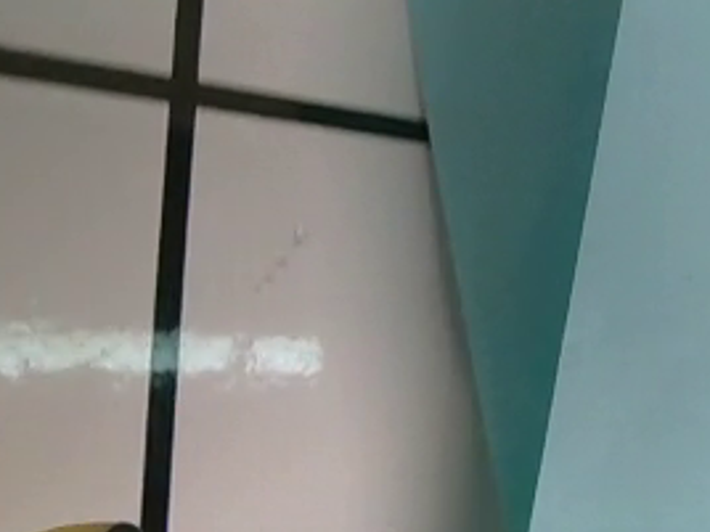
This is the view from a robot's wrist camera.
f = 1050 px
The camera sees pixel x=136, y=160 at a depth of 14.6 centimetres.
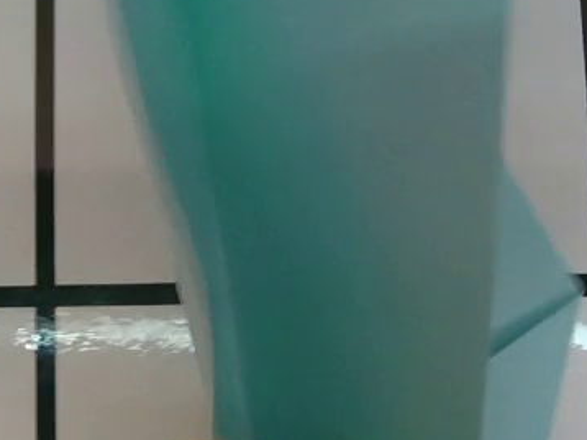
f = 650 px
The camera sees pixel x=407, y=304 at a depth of 11.7 centimetres.
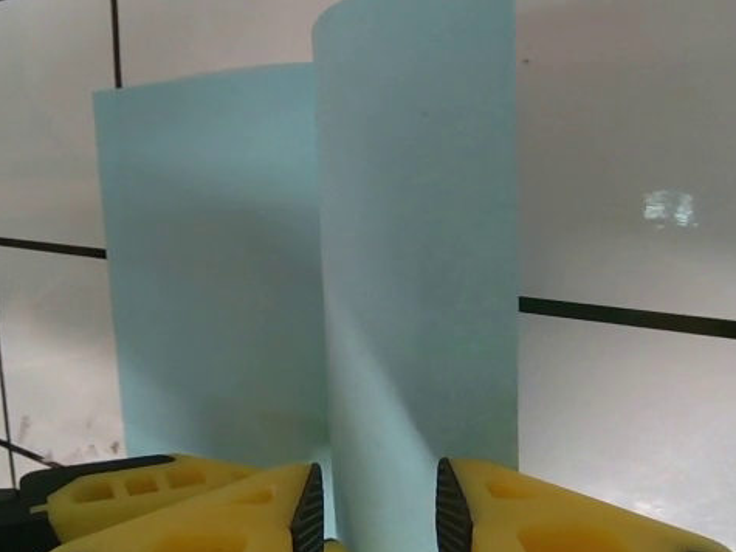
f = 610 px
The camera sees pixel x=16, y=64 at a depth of 24.2 centimetres.
